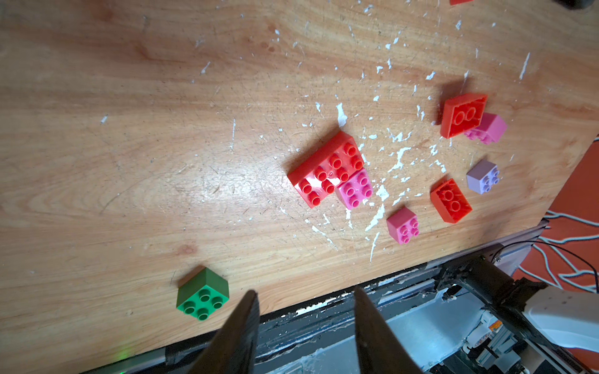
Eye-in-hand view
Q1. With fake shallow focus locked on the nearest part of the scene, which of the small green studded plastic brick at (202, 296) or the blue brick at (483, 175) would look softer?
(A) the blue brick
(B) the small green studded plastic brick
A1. A

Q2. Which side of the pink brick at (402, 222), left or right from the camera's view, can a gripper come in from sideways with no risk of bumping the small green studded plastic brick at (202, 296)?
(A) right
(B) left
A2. A

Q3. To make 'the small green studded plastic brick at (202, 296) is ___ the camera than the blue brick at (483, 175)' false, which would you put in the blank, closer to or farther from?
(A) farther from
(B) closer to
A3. A

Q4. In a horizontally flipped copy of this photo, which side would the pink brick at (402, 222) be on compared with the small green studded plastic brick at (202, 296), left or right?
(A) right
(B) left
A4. B

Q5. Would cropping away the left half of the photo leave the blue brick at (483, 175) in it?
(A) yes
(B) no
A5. A

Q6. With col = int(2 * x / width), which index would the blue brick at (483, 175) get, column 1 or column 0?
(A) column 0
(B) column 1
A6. B

